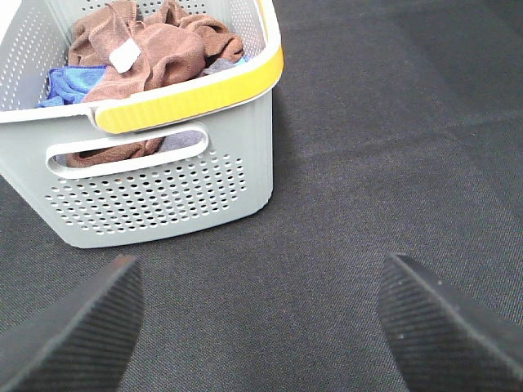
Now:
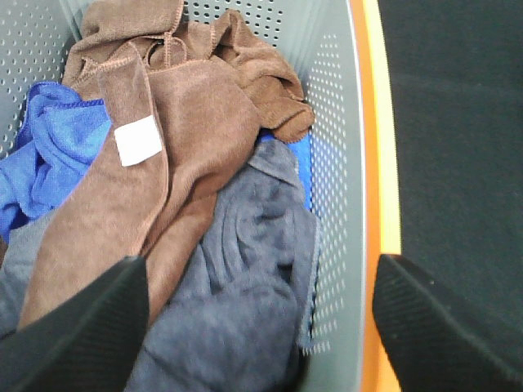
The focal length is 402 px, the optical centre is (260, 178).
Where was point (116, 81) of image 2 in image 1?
[103, 36]
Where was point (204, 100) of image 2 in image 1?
[163, 40]
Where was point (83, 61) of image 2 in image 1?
[79, 57]
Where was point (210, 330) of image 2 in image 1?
hidden
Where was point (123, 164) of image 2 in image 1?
[119, 72]
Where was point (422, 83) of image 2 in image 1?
[320, 24]
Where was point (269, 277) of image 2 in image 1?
hidden
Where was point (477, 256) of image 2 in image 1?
[389, 99]
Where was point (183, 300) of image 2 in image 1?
hidden
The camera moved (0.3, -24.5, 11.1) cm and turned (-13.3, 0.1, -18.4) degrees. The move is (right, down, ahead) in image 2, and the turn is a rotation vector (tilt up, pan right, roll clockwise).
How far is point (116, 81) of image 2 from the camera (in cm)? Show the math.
Match in image 1: (103, 36)
Lens distortion: small
Corrected for the turn = (103, 36) rotated by (13.3, -0.1, 18.4) degrees = (157, -131)
Disparity in y = -131 - 81 = -212 px
Pixels from centre = -131 - 178 = -309 px
Depth = (focal length · move down - pixels from centre · move ahead) / disparity = (402 · (-24.5) - (-309) · 11.1) / (-212) = (-9849 - (-3429.9)) / (-212) = -6419.1 / (-212) = 30.3 cm
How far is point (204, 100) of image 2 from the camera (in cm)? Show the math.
Match in image 1: (163, 40)
Lens distortion: small
Corrected for the turn = (163, 40) rotated by (13.3, -0.1, 18.4) degrees = (221, -102)
Disparity in y = -102 - 100 = -202 px
Pixels from centre = -102 - 178 = -280 px
Depth = (focal length · move down - pixels from centre · move ahead) / disparity = (402 · (-24.5) - (-280) · 11.1) / (-202) = (-9849 - (-3108)) / (-202) = -6741 / (-202) = 33.4 cm
